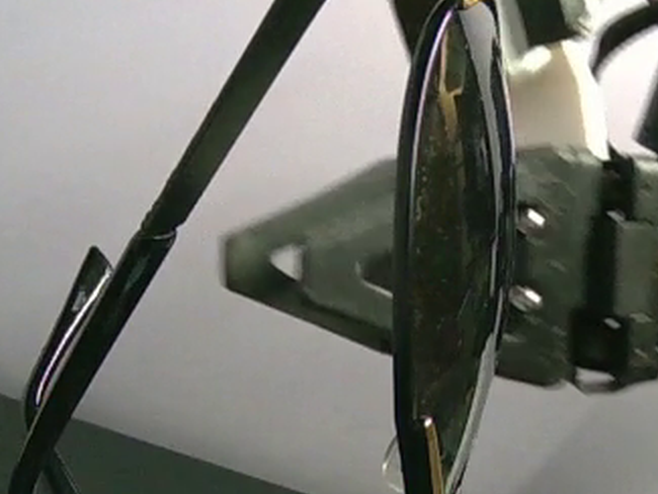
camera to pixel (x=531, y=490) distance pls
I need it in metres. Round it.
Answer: ~0.82 metres
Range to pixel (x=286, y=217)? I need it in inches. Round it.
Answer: ~9 inches
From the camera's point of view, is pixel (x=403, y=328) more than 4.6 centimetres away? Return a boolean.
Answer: True
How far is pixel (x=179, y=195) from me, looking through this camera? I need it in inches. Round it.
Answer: ~7 inches
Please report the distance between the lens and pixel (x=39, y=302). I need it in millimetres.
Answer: ~854 millimetres
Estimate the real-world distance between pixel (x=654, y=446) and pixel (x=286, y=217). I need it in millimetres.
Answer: ~684 millimetres
